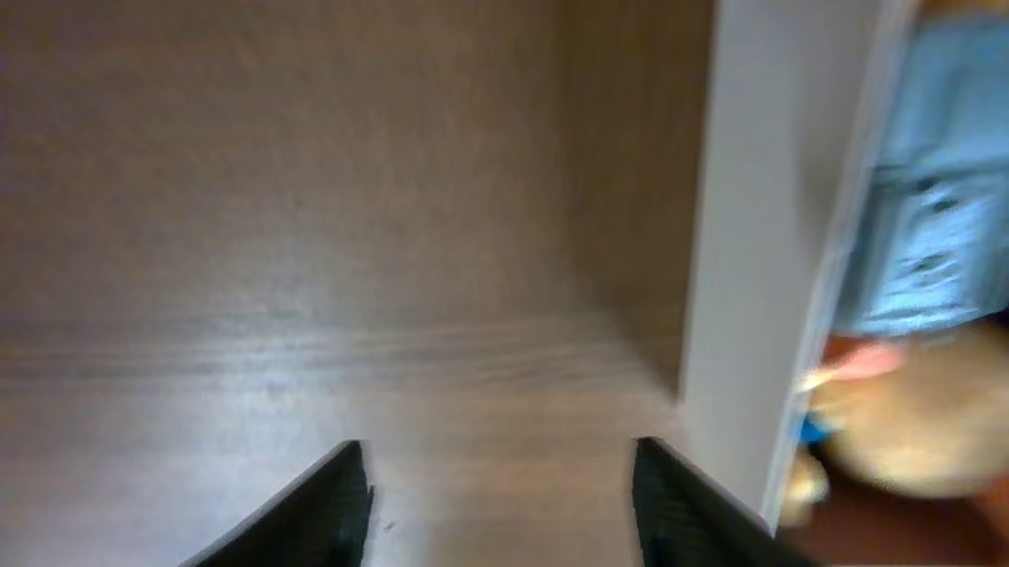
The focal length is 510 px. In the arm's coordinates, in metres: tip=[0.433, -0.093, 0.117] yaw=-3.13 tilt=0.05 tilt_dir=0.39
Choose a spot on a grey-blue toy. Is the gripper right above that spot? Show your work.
Grey-blue toy: pixel (938, 188)
Spot straight below the gripper: (521, 223)
Error right in the picture ≈ 0.102 m
Error up in the picture ≈ 0.040 m
Picture right, in the arm's axes = (cos(yaw), sin(yaw)) = (cos(-3.13), sin(-3.13)) = (-1.000, -0.012)
Picture up, in the arm's axes = (-sin(yaw), cos(yaw)) = (0.012, -1.000)
Move = error right × picture right + error up × picture up = 0.102 × (-1.000, -0.012) + 0.040 × (0.012, -1.000) = (-0.102, -0.041) m
New position = tip + move = (0.433, -0.093) + (-0.102, -0.041) = (0.331, -0.134) m
Distance to move = √((-0.102)² + (-0.041)²) = 0.110 m
Lined up (within 0.02 m)? 0.110 ≥ 0.02, so no
